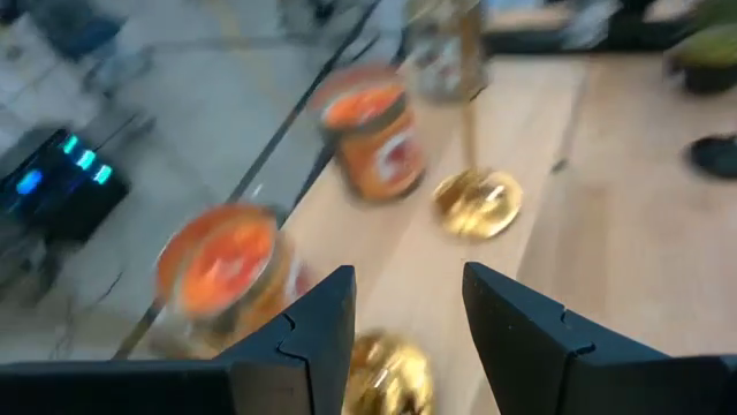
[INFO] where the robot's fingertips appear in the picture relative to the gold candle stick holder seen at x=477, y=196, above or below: below
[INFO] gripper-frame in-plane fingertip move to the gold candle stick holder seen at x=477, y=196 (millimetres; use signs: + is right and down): 67, 28
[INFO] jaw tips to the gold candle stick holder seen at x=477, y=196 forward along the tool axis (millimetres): 167
